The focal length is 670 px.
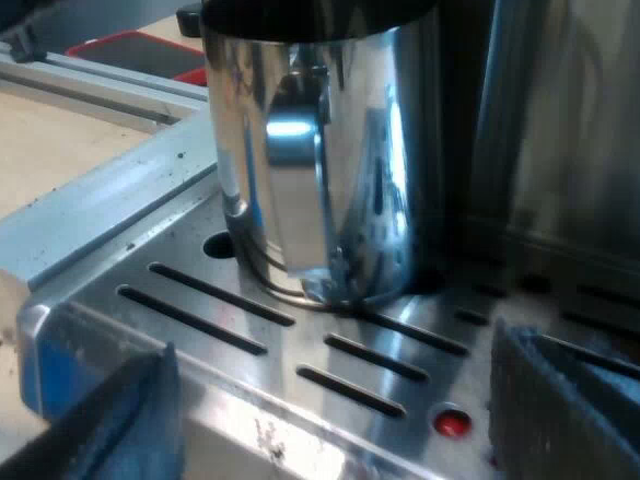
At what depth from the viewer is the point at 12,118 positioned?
1.708ft

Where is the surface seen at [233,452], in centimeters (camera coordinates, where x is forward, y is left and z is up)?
(20.1, 2.6, -6.4)

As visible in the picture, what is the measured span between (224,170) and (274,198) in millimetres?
28

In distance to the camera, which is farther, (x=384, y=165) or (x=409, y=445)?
(x=384, y=165)

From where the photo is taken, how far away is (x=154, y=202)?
0.997 feet

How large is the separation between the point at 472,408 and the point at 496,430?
0.237 feet

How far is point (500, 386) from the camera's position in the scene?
11.4cm

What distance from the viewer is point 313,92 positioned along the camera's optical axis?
0.19 meters

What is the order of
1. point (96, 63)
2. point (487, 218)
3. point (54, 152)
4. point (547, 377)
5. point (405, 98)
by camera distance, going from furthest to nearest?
1. point (96, 63)
2. point (54, 152)
3. point (487, 218)
4. point (405, 98)
5. point (547, 377)

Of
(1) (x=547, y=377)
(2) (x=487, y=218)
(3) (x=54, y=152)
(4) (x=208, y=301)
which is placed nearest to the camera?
(1) (x=547, y=377)

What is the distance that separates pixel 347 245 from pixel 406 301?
30 mm

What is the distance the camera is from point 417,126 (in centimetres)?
21.0

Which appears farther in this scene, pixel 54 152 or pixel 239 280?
pixel 54 152

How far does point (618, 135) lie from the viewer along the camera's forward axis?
22.5 centimetres

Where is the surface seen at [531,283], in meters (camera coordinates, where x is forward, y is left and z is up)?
(0.232, -0.073, -0.015)

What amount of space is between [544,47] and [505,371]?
0.478 ft

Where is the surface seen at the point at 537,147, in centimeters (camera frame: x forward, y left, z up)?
(24.1, -7.8, 3.3)

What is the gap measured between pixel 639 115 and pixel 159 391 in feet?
0.60

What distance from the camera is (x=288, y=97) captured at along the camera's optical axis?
0.634 feet

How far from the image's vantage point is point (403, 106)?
0.20 m

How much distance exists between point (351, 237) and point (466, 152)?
6.6cm

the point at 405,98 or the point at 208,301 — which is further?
the point at 208,301

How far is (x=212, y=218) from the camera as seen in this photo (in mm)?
277
